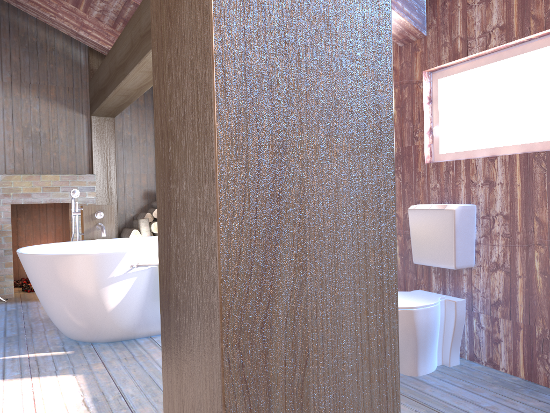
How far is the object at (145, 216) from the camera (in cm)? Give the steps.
Endpoints: (137, 215), (153, 219)
Physical size ≈ 19.4 cm
Apparent size = √((153 − 137)² + (219 − 215)²) = 16 px
Focal length ≈ 480 px
Depth = focal length × physical size ÷ apparent size = 480 × 19.4 ÷ 16 = 582.0 cm
